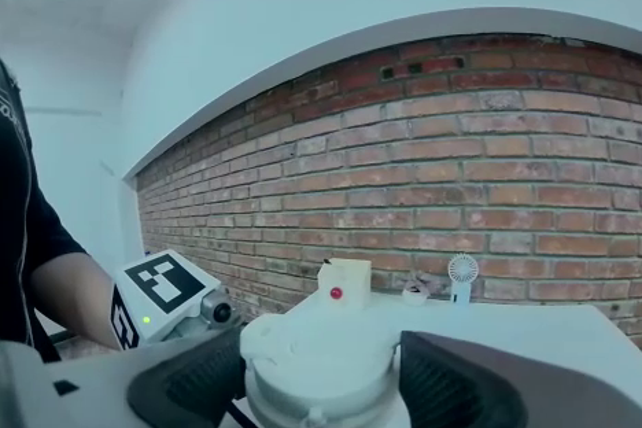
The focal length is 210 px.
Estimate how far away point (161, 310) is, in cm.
11.5
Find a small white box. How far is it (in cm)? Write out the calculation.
Position in the image: (345, 277)
Edge pixels: (318, 282), (369, 285)
Apparent span = sqrt((369 - 318)**2 + (285 - 282)**2) = 51 px
Actual span ~ 12.6 cm
Depth = focal length * actual span / apparent span = 210 * 12.6 / 51 = 51.9 cm
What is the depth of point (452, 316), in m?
0.407
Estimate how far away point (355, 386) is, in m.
0.071
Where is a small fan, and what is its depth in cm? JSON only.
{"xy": [462, 270], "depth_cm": 42.4}
